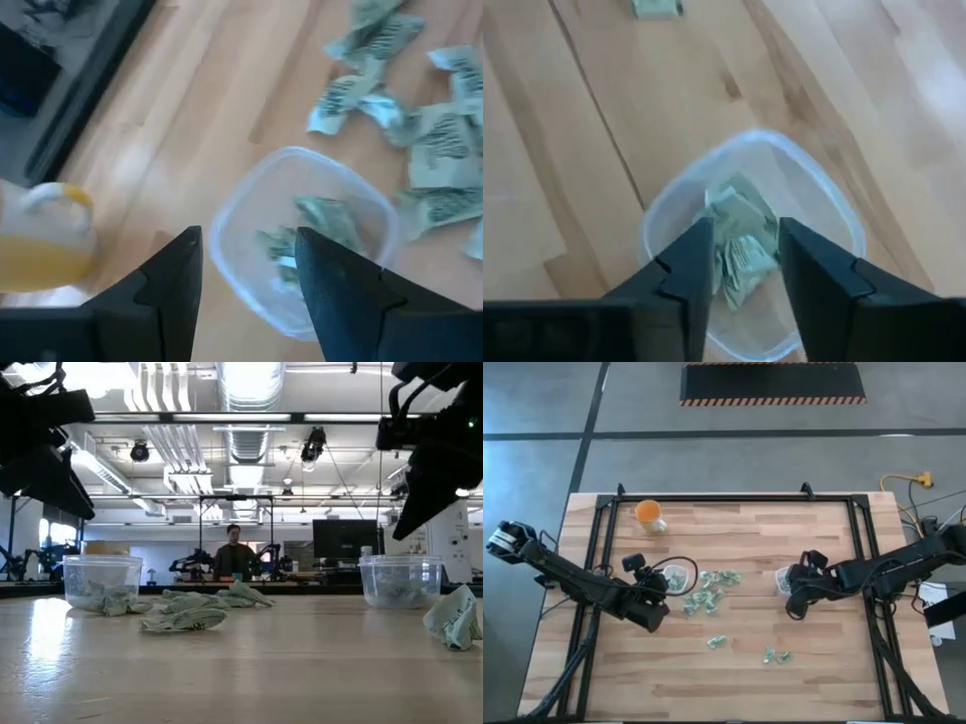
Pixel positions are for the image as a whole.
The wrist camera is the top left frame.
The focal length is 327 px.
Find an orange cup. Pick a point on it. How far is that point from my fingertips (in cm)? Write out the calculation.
Where the fingertips would meet: pixel (250, 240), depth ≈ 11.0 cm
Orange cup: pixel (6, 236), depth ≈ 22.4 cm
Forward = object depth - fingertip depth = 22.4 - 11.0 = 11.4 cm
Right of the fingertips ≈ -15.9 cm
Down from the fingertips ≈ 1.8 cm
Total distance = sqrt(forward^2 + right^2 + down^2) = sqrt(11.4^2 + (-15.9)^2 + 1.8^2) = 19.6 cm
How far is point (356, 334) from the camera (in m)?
0.07
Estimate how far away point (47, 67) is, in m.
2.38
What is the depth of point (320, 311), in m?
0.09
